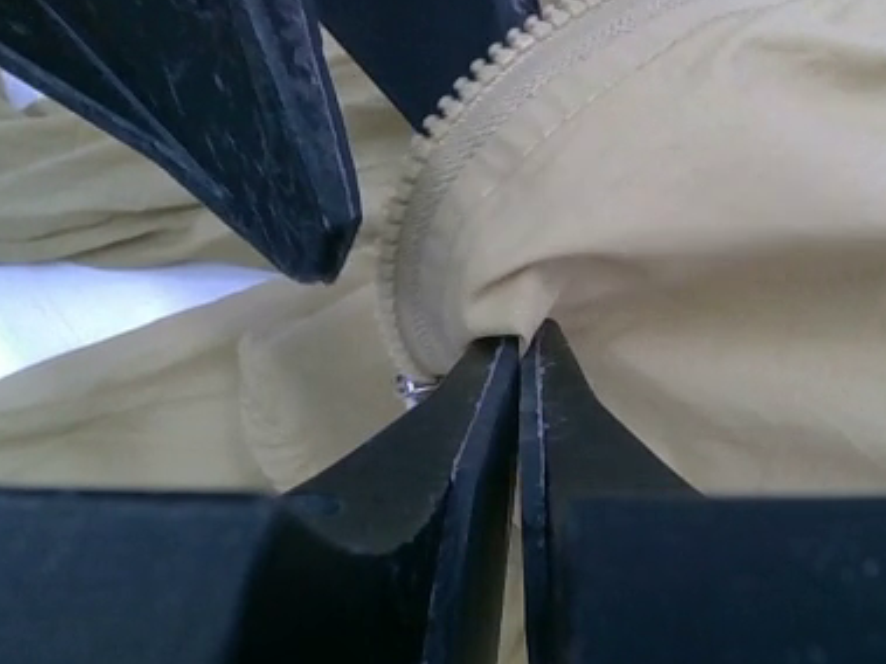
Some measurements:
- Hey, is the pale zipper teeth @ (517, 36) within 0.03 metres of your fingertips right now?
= No
